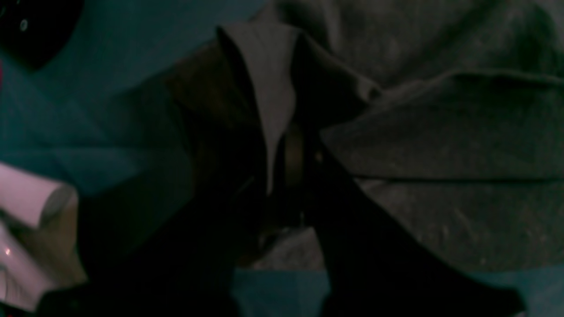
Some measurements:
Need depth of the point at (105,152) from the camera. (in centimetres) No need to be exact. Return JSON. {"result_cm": 12}
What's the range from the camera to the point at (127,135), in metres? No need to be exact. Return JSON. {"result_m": 0.11}
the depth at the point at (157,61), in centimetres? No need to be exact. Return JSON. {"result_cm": 10}
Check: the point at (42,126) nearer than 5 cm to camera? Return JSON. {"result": false}
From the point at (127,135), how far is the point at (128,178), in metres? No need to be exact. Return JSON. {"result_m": 0.02}
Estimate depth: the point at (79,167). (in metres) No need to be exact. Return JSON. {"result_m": 0.12}
